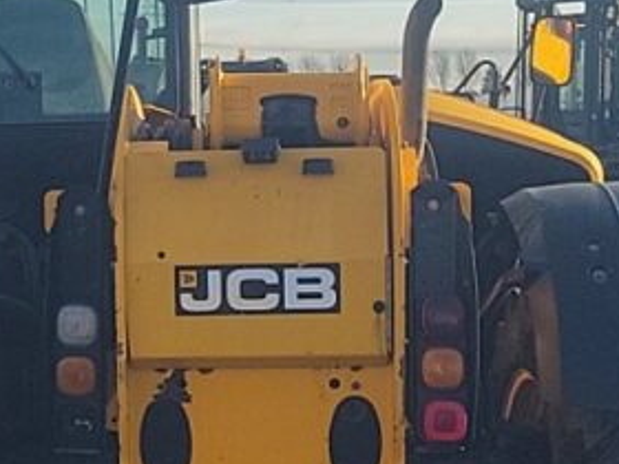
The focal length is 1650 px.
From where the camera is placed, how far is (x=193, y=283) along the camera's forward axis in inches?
156

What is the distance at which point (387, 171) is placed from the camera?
409 centimetres

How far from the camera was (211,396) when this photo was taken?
3.99 metres

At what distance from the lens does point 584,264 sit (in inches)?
165

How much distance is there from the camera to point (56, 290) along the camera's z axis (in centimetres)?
430

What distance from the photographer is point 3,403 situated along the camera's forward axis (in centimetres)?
445

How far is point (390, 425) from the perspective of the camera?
13.2 feet

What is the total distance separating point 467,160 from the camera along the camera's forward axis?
5.52 metres

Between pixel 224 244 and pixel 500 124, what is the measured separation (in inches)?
70.3

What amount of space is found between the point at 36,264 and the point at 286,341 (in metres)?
1.27

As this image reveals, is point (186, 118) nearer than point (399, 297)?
No

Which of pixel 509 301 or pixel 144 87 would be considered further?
pixel 144 87

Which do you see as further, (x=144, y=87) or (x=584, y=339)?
(x=144, y=87)

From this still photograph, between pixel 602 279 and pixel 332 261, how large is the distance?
681mm

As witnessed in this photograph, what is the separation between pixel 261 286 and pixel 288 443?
39cm

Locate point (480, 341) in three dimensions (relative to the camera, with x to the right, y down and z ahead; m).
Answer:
(0.47, 0.30, 4.63)

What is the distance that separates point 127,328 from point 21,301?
632mm

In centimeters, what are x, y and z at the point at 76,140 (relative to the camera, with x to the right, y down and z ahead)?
(-78, -31, 549)

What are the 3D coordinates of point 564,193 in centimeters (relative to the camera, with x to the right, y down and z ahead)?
(66, -10, 445)

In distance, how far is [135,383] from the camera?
13.1 ft

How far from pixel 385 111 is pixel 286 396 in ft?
2.65
